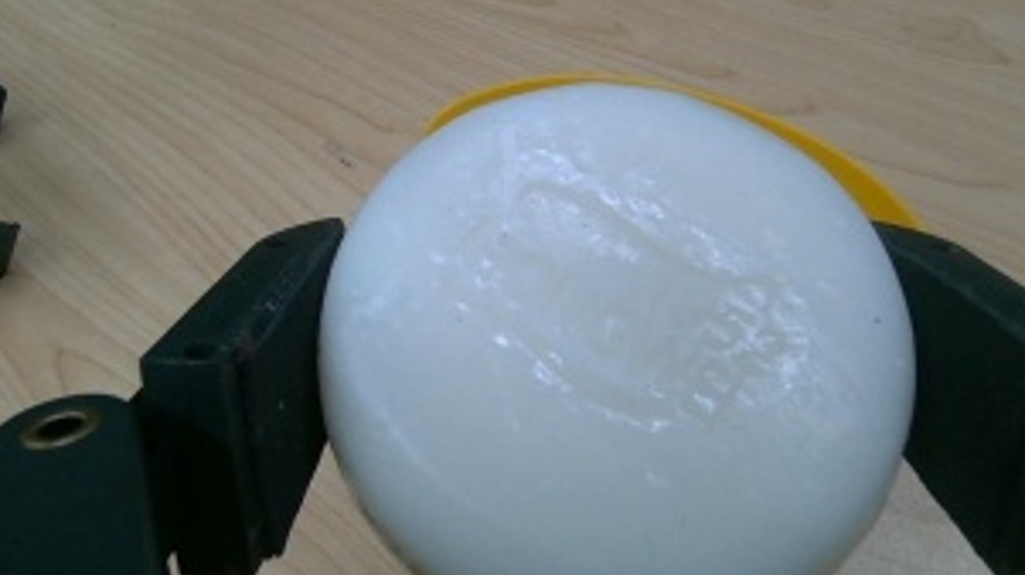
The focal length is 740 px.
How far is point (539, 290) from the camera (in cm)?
7.4
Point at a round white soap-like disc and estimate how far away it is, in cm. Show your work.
Position in the image: (621, 345)
Endpoints: (321, 365), (910, 365)
Apparent size = 910 − 321 = 589 px
Physical size ≈ 6.1 cm
Depth = focal length × physical size ÷ apparent size = 740 × 6.1 ÷ 589 = 7.7 cm
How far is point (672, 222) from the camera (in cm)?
7.6
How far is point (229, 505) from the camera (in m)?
0.068
